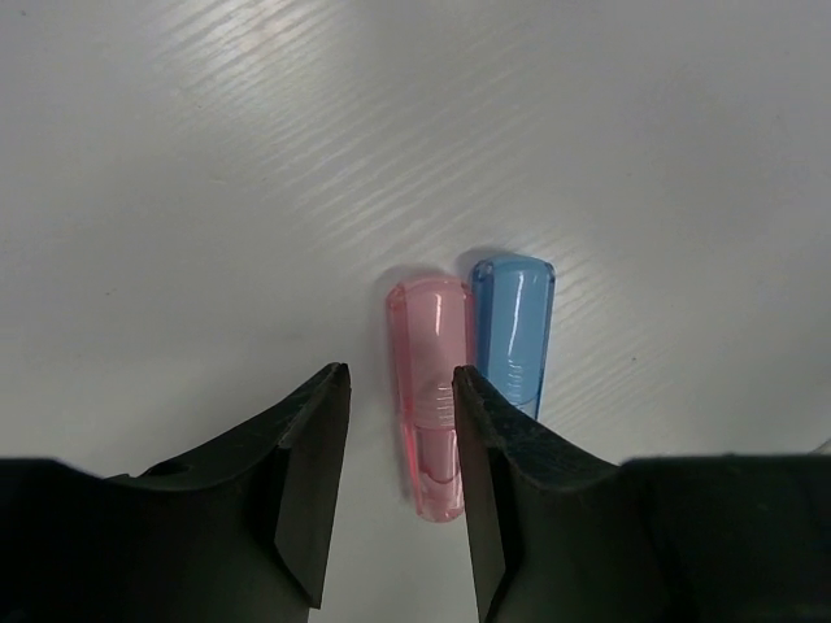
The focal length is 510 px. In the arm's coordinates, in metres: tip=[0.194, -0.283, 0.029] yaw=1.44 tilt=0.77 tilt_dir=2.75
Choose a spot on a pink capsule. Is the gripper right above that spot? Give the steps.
Pink capsule: at (435, 390)
Going straight down, the gripper lands at: (389, 362)
Offset right in the image ≈ 0.014 m
Offset up in the image ≈ -0.009 m
Image right, in the arm's axes = (cos(yaw), sin(yaw)) = (cos(1.44), sin(1.44)) = (0.130, 0.991)
Image up, in the arm's axes = (-sin(yaw), cos(yaw)) = (-0.991, 0.130)
Move = offset right × image right + offset up × image up = 0.014 × (0.130, 0.991) + (-0.009) × (-0.991, 0.130) = (0.011, 0.013) m
Target = tip + move = (0.194, -0.283) + (0.011, 0.013) = (0.205, -0.270) m
Length of the move = √(0.011² + 0.013²) = 0.017 m
Lined up (within 0.02 m)? 0.017 < 0.02, so yes
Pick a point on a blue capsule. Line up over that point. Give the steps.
Blue capsule: at (516, 331)
Going straight down, the gripper lands at: (389, 362)
Offset right in the image ≈ 0.040 m
Offset up in the image ≈ 0.009 m
Image right, in the arm's axes = (cos(yaw), sin(yaw)) = (cos(1.44), sin(1.44)) = (0.130, 0.991)
Image up, in the arm's axes = (-sin(yaw), cos(yaw)) = (-0.991, 0.130)
Move = offset right × image right + offset up × image up = 0.040 × (0.130, 0.991) + 0.009 × (-0.991, 0.130) = (-0.004, 0.041) m
Target = tip + move = (0.194, -0.283) + (-0.004, 0.041) = (0.190, -0.242) m
Length of the move = √((-0.004)² + 0.041²) = 0.041 m
Lined up before the move (within 0.02 m)? 0.041 ≥ 0.02, so no
